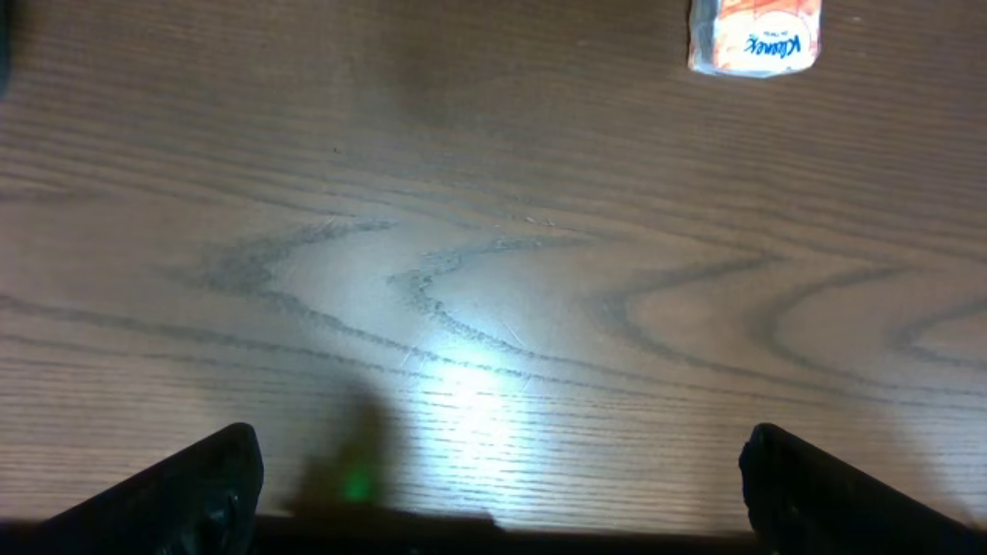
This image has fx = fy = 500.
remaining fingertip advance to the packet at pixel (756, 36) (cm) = 18.2
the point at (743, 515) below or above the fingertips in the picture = below
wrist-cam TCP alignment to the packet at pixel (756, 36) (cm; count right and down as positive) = (11.9, -7.2)
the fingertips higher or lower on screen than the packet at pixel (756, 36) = lower
